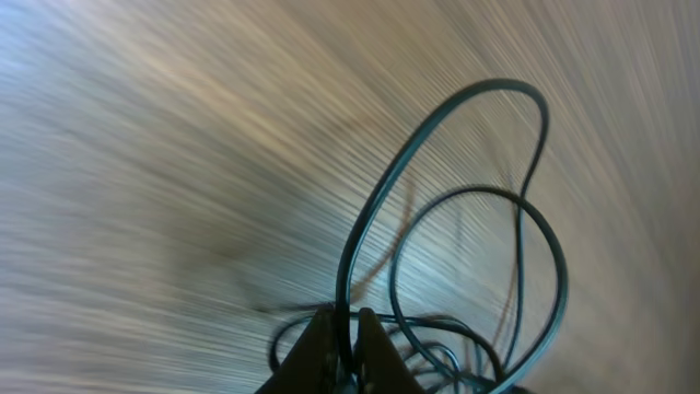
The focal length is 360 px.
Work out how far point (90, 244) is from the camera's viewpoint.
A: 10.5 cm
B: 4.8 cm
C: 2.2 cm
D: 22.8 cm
A: 10.5 cm
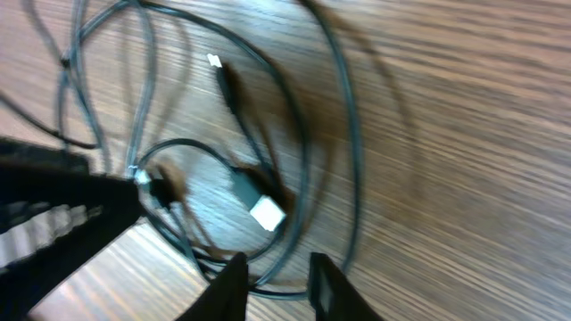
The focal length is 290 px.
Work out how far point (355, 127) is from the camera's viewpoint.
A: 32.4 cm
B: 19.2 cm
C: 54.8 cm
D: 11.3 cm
D: 11.3 cm
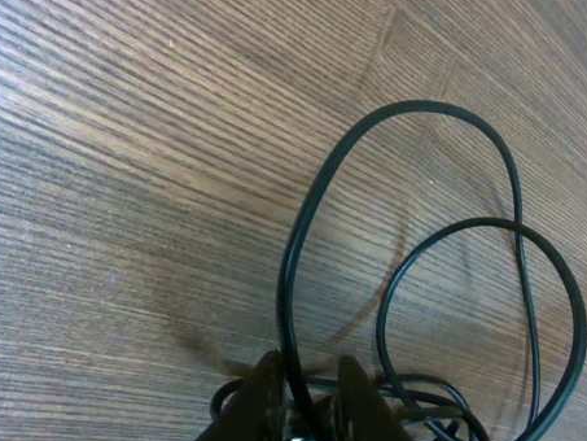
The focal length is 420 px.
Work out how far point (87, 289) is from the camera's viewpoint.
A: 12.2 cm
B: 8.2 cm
A: 12.2 cm
